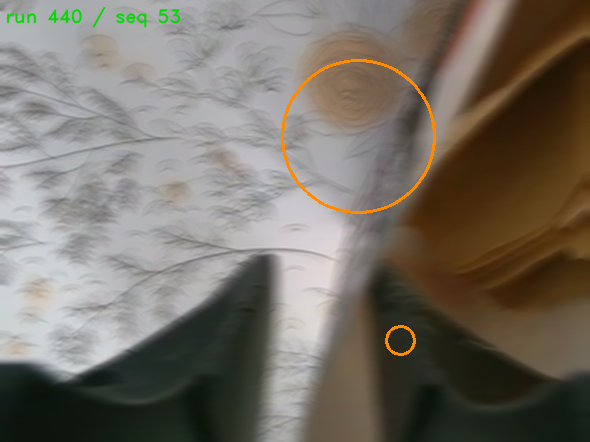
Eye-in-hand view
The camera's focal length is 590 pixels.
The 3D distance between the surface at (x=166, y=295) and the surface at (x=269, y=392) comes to 7.0 centimetres.
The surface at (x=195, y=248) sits 27.6 centimetres from the camera.
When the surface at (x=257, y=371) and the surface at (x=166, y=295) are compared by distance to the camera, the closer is the surface at (x=257, y=371).
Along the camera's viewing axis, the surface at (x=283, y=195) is 25.6 centimetres out.
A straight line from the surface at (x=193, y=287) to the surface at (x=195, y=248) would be 2.1 centimetres long.
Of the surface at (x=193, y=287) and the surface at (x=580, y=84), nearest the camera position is the surface at (x=580, y=84).
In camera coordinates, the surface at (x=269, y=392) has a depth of 29.7 centimetres.
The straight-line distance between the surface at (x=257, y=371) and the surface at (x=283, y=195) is 15.3 centimetres.
